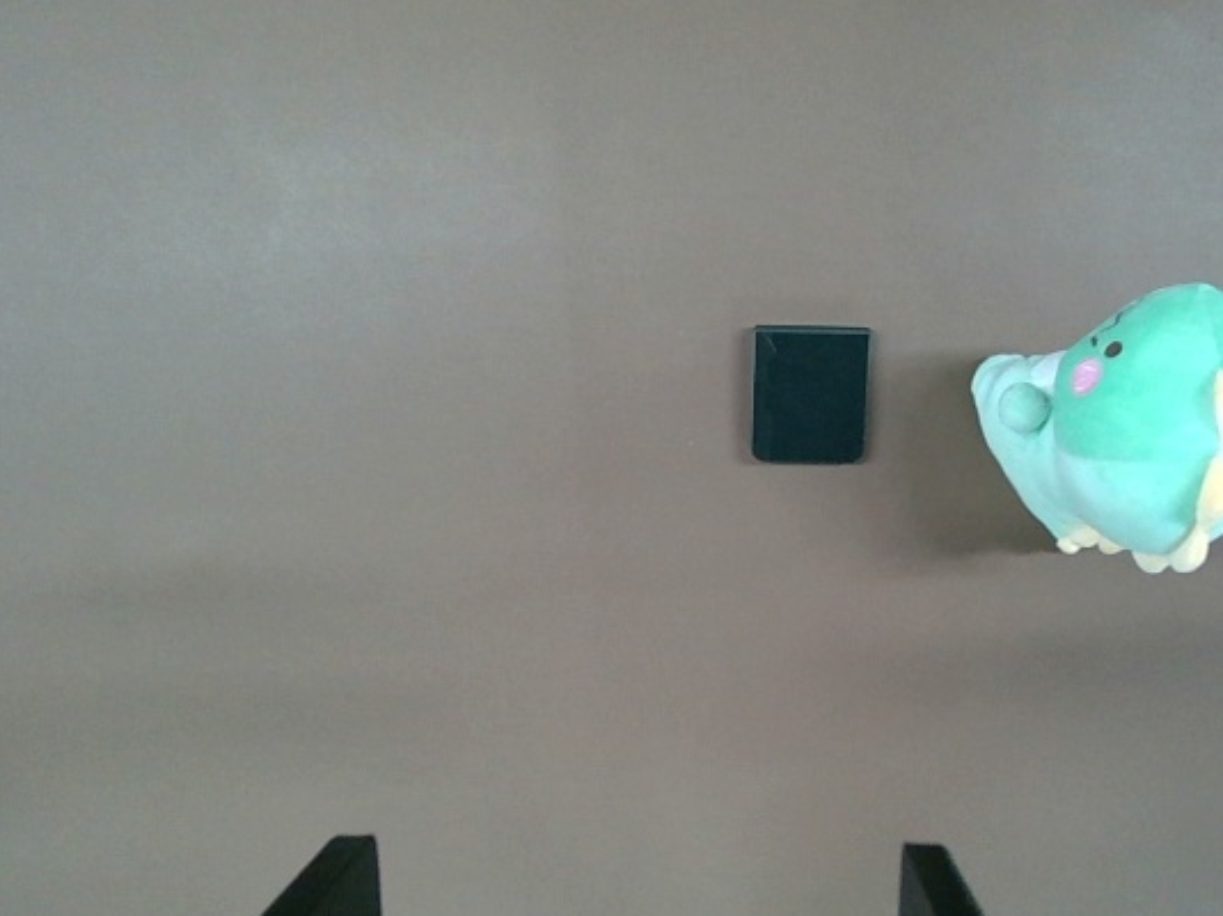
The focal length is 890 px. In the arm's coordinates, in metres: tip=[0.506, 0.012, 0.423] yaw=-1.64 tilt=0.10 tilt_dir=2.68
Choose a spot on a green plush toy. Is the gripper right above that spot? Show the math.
Green plush toy: pixel (1146, 436)
Going straight down, the gripper lands at: (709, 495)
Offset right in the picture ≈ 0.201 m
Offset up in the picture ≈ 0.054 m
Picture right, in the arm's axes = (cos(yaw), sin(yaw)) = (cos(-1.64), sin(-1.64)) = (-0.069, -0.998)
Picture up, in the arm's axes = (-sin(yaw), cos(yaw)) = (0.998, -0.069)
Move = offset right × picture right + offset up × picture up = 0.201 × (-0.069, -0.998) + 0.054 × (0.998, -0.069) = (0.040, -0.204) m
Target = tip + move = (0.506, 0.012) + (0.040, -0.204) = (0.546, -0.192) m
Distance to move = √(0.040² + (-0.204)²) = 0.208 m
Lined up (within 0.02 m)? 0.208 ≥ 0.02, so no
